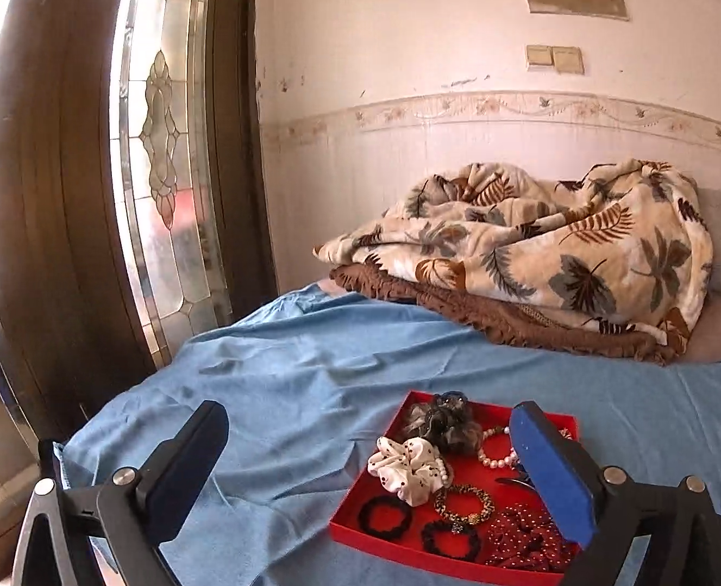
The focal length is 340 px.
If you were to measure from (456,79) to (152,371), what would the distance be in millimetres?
1260

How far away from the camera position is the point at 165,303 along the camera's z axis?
3.004ft

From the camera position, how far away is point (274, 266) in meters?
1.302

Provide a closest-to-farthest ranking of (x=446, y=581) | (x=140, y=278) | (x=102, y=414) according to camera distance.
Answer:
1. (x=446, y=581)
2. (x=102, y=414)
3. (x=140, y=278)

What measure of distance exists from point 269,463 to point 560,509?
1.206ft

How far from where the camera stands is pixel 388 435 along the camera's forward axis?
36.7cm

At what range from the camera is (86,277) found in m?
0.651

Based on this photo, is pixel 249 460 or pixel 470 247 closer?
pixel 249 460

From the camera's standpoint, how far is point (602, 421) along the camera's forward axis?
1.201ft

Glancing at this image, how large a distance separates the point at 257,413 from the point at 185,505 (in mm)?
421

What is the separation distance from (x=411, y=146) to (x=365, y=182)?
201 millimetres

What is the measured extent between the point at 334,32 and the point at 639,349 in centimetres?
131.7

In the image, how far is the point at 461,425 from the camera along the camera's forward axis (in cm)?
36.5

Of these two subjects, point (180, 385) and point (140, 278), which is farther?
point (140, 278)

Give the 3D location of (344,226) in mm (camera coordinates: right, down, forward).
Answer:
(-58, -236, 1170)

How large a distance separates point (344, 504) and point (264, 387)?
0.279m

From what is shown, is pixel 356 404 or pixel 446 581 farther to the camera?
pixel 356 404

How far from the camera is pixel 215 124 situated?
962mm

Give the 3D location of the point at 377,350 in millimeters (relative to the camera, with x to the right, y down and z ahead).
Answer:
(31, 107, 614)

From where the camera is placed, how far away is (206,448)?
0.088m

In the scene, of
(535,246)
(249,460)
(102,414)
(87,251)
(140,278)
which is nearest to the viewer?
(249,460)

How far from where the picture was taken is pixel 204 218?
1007 millimetres

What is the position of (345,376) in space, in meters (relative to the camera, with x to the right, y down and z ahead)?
(-0.024, 0.134, 0.526)
